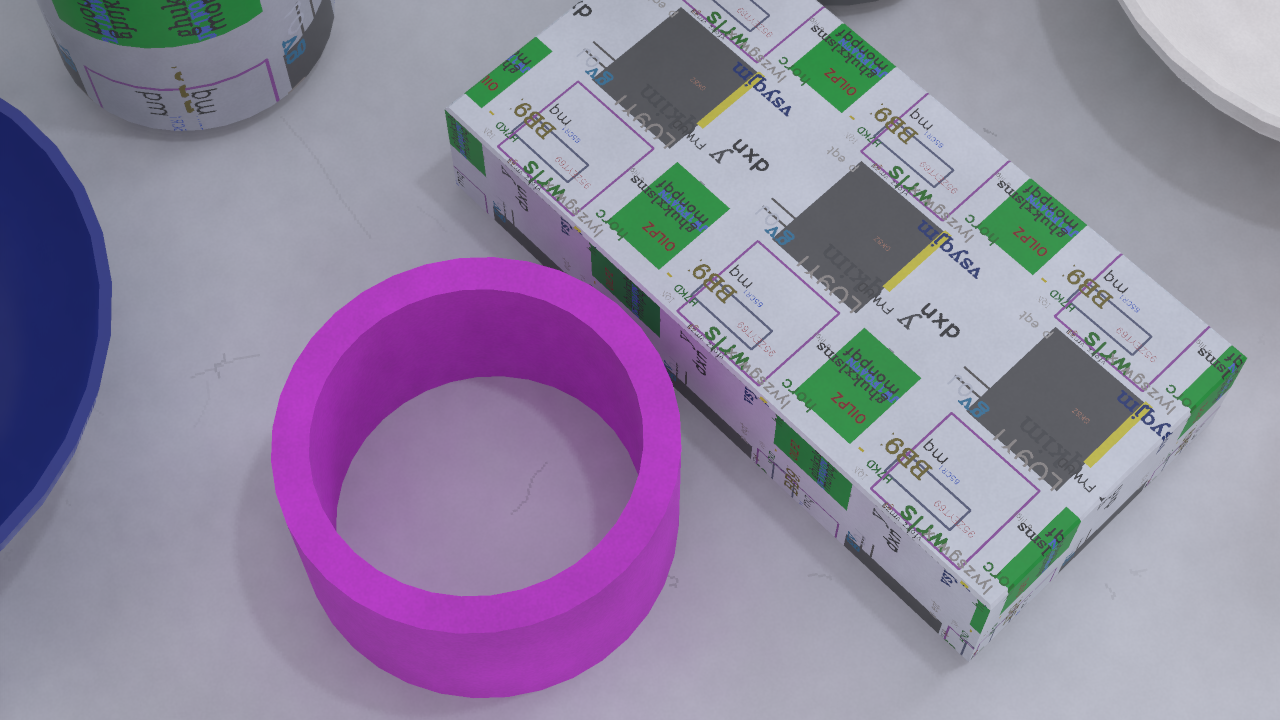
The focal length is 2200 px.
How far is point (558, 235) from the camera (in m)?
0.547
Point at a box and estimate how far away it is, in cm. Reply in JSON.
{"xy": [847, 287], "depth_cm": 52.6}
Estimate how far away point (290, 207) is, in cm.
58.1
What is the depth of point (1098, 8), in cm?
60.7
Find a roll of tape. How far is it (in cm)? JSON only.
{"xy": [438, 348], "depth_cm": 53.9}
